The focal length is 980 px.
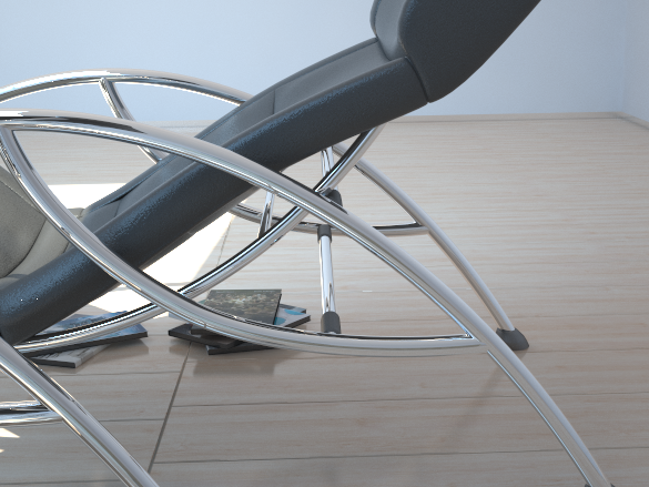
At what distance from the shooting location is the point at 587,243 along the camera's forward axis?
3239 millimetres

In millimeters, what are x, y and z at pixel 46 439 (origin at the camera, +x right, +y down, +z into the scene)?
(-532, 375, 1900)

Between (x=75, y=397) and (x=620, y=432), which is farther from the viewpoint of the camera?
(x=75, y=397)

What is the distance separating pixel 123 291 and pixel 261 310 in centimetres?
57

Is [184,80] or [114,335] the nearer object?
[184,80]

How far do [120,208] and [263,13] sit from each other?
4.29 meters

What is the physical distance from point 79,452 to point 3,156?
0.66m

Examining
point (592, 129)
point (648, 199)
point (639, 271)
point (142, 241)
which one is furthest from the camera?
point (592, 129)

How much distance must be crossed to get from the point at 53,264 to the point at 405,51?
0.63 metres

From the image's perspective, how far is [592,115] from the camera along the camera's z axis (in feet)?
20.7

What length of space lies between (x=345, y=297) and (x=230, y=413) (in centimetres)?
79

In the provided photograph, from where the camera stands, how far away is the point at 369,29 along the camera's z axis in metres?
6.14

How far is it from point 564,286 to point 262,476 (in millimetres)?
1337

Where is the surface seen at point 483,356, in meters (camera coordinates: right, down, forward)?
(0.37, 0.26, 2.27)

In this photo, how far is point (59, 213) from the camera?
1445 mm

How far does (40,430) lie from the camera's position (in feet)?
6.36

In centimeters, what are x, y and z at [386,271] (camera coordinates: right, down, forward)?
(19, 8, 297)

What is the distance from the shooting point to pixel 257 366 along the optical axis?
88.3 inches

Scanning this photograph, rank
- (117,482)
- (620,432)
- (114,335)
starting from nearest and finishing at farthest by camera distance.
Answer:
(117,482), (620,432), (114,335)

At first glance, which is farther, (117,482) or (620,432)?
(620,432)

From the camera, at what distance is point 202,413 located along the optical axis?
2.00 m

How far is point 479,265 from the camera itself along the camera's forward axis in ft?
9.87

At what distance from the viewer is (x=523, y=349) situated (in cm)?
230
